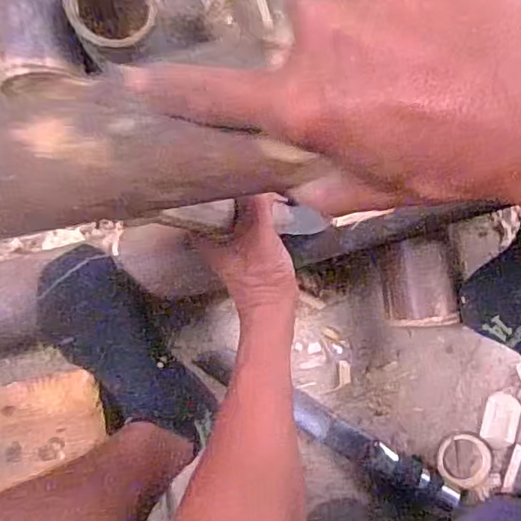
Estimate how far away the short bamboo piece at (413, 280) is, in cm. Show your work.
Opposite edges: (418, 236), (418, 327)
Physical span ≈ 10.2 cm
Span in the image = 327 - 236 = 91 px
Focal length ≈ 560 px
Depth = focal length * physical span / span in the image = 560 * 10.2 / 91 = 62.8 cm
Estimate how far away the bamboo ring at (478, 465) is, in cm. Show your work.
Opposite edges: (464, 432), (464, 491)
Physical span ≈ 7.0 cm
Span in the image = 491 - 432 = 59 px
Depth = focal length * physical span / span in the image = 560 * 7.0 / 59 = 66.4 cm
